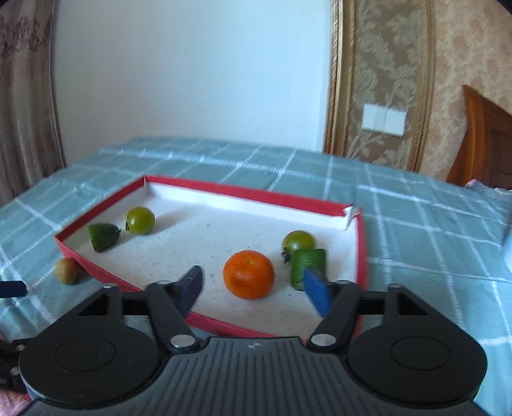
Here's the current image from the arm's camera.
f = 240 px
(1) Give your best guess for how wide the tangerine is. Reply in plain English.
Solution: Looks like 42 millimetres.
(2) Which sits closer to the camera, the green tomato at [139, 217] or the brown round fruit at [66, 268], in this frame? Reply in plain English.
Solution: The brown round fruit is closest.
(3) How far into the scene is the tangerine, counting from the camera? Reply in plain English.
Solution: It's 186 millimetres away.
